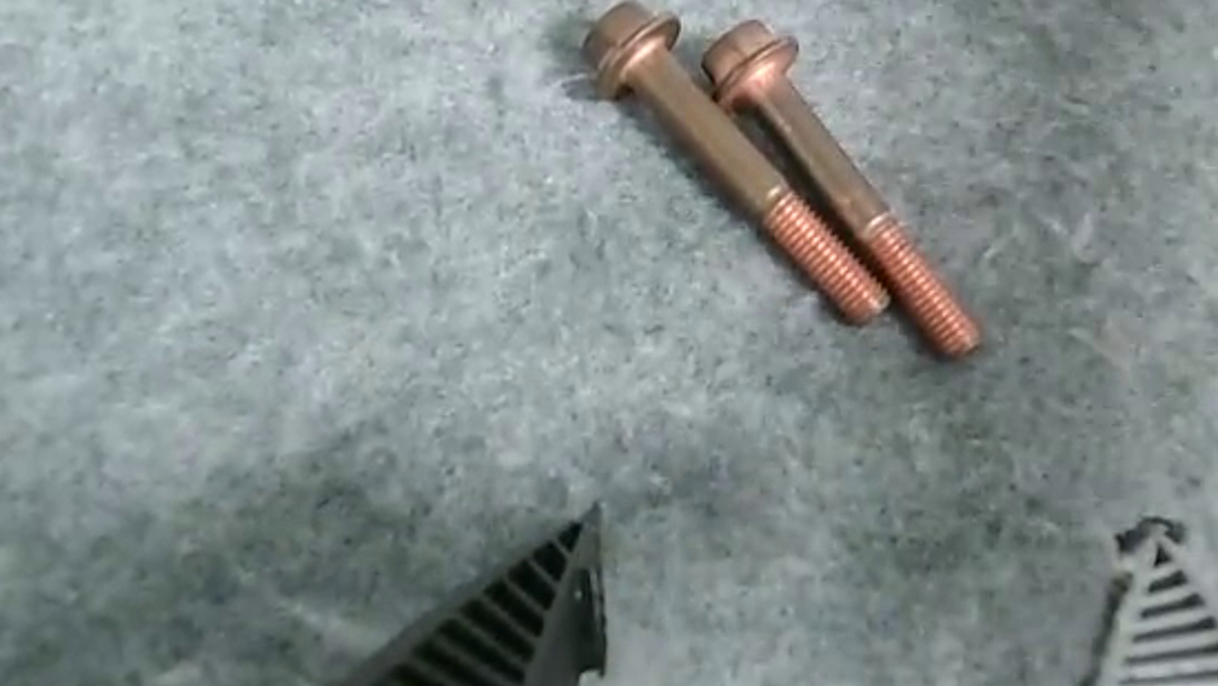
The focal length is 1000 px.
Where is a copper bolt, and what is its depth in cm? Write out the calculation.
Position in the image: (631, 43)
Endpoints: (605, 13), (810, 278)
Size in the image = sqrt((810 - 605)**2 + (278 - 13)**2) = 335 px
Real size ~ 6.4 cm
Depth = focal length * real size / size in the image = 1000 * 6.4 / 335 = 19.1 cm
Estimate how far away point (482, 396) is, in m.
0.175
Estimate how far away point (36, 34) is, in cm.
18.4
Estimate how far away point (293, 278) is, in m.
0.176
